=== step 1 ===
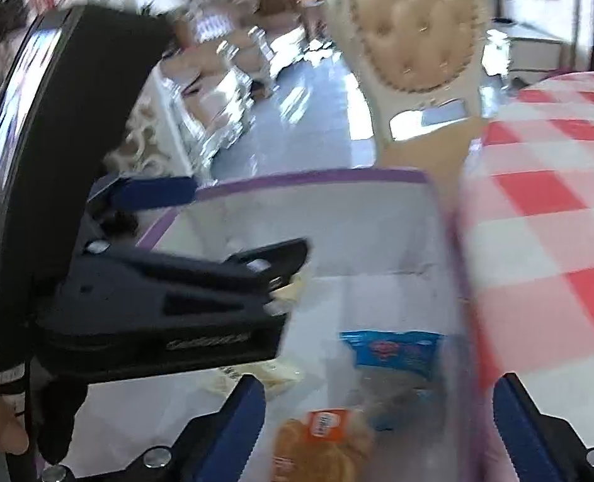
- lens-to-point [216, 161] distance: 243 cm
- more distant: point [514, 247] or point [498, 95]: point [498, 95]
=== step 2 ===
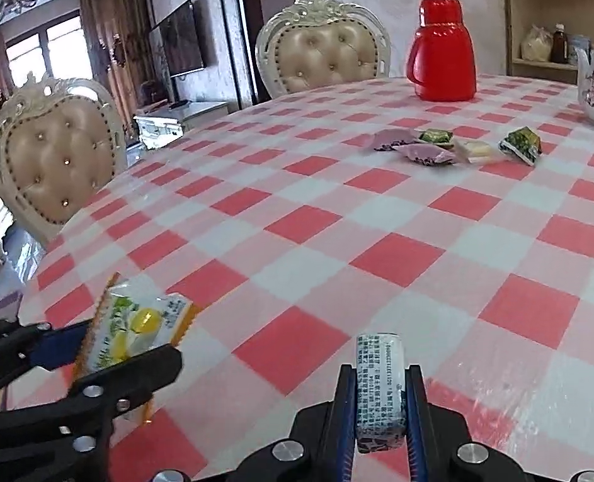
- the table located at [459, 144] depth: 45 cm
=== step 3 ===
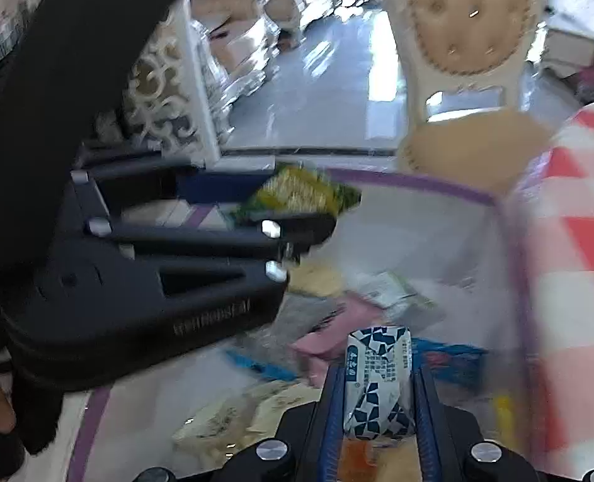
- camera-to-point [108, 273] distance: 9 cm
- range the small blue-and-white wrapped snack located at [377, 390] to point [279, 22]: 330 cm
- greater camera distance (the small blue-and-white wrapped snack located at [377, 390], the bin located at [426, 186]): the bin
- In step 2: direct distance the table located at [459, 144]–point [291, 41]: 116 cm
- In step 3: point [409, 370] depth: 11 cm
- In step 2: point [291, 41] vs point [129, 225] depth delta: 91 cm
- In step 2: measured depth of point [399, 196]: 38 cm
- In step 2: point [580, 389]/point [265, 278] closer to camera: point [580, 389]
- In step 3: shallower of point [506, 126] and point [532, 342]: point [532, 342]
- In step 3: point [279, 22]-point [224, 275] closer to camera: point [224, 275]
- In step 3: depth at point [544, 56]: 228 cm
